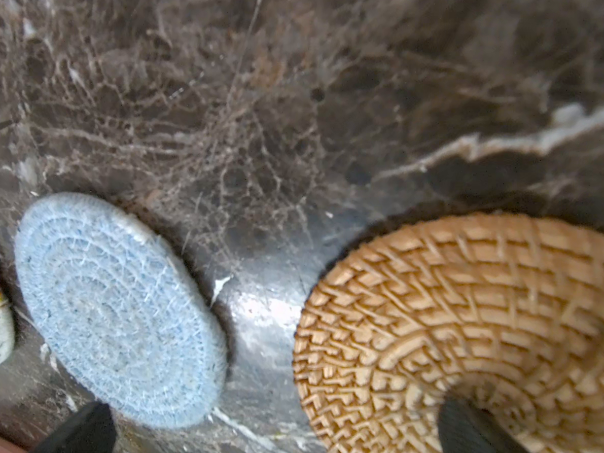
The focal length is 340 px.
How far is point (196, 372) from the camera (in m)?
0.13
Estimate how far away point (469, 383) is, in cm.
8.9
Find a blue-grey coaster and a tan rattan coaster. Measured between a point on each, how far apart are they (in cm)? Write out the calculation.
Blue-grey coaster: at (122, 318), depth ≈ 13.8 cm
Tan rattan coaster: at (538, 316), depth ≈ 7.6 cm
Difference across the image ≈ 12.2 cm
Depth difference = 13.8 − 7.6 = 6.2 cm
Total distance = √(difference across the image² + depth difference²) = √(12.2² + 6.2²) = 13.7 cm
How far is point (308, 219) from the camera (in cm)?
9.6
